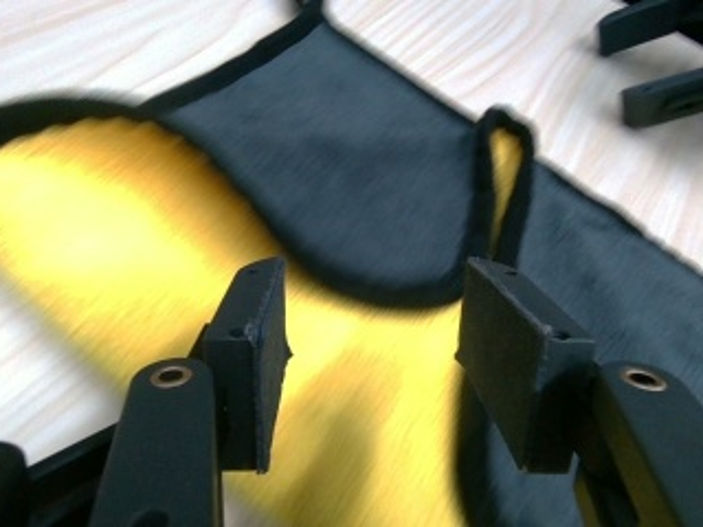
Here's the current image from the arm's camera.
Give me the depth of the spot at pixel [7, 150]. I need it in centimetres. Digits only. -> 14.9
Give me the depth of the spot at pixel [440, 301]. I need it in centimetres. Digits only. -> 16.4
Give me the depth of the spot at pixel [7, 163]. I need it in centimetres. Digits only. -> 14.6
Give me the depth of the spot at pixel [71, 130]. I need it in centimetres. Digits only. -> 16.1
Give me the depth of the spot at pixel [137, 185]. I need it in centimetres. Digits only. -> 15.8
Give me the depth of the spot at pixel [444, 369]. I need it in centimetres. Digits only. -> 15.1
